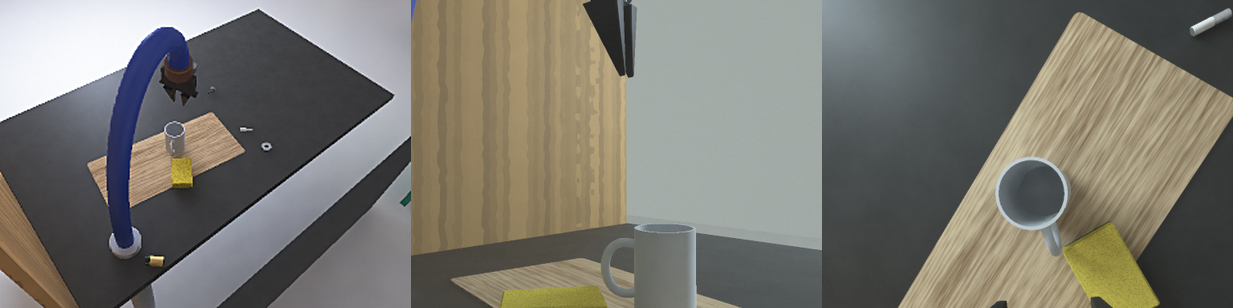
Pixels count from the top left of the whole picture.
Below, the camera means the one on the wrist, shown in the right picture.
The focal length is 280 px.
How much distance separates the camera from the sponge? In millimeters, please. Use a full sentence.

The distance from the camera to the sponge is 312 mm.

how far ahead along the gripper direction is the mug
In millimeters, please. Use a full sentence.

In the pointing direction, the distance still to close between the jaws and the mug is 255 mm.

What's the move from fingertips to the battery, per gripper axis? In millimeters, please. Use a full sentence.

The gripper-frame move from the fingertips to the battery is 183 mm right, 175 mm up and 266 mm forward.

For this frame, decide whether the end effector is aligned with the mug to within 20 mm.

no

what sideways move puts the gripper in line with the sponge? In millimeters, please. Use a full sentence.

The left/right gap between the gripper fingers and the sponge measures 69 mm right.

